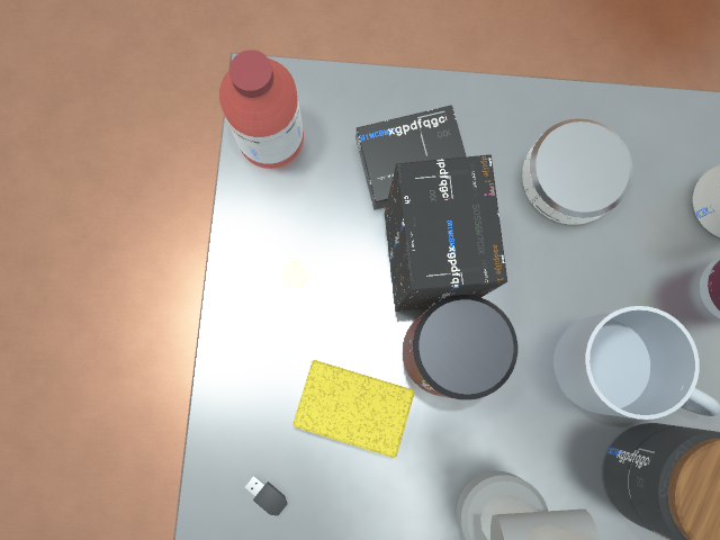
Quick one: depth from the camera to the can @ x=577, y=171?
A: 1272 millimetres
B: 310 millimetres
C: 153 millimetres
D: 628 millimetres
D
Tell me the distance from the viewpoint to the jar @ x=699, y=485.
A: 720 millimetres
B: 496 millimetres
B
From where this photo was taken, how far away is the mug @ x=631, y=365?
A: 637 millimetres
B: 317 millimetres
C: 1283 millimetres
A
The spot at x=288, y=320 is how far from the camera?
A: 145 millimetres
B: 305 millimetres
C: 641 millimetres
C
